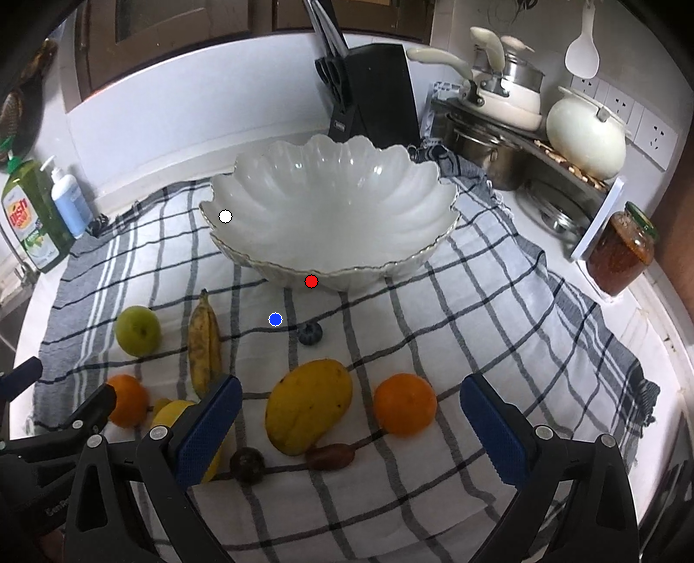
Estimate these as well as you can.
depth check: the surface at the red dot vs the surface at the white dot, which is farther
the surface at the white dot
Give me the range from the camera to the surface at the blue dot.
239 mm
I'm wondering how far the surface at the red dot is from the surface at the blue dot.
58 mm
